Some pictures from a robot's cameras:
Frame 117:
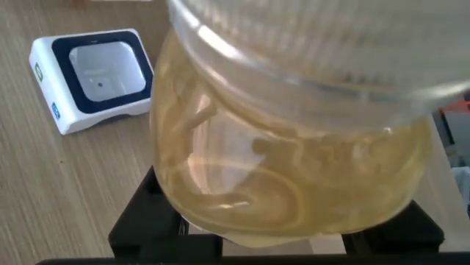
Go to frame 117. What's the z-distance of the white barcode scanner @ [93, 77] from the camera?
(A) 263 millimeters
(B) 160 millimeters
A

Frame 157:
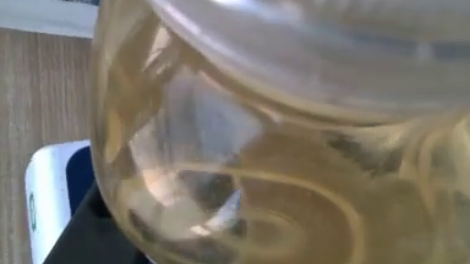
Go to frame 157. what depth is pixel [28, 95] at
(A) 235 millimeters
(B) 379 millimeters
A

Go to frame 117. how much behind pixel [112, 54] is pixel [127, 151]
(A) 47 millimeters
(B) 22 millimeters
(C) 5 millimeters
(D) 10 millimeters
A

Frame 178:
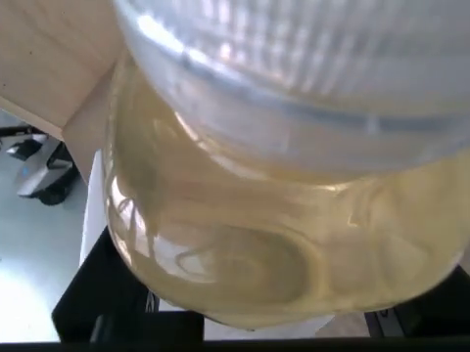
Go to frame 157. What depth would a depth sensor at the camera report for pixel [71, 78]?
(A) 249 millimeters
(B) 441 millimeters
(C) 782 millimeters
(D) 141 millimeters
A

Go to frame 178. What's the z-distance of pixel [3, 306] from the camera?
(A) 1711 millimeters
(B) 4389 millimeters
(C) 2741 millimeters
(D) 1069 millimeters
A

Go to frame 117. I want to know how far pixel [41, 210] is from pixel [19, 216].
18 millimeters

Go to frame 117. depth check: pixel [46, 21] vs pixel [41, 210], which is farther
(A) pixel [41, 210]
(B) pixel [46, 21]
B

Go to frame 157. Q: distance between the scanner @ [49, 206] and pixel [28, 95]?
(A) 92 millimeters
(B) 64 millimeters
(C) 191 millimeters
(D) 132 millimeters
A

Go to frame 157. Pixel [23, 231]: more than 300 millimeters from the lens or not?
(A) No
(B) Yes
A

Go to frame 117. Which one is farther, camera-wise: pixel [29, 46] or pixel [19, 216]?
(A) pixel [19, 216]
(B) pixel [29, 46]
B

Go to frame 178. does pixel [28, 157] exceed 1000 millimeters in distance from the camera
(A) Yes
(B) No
A

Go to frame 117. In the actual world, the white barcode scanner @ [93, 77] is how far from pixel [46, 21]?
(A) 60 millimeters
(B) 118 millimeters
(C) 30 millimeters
B

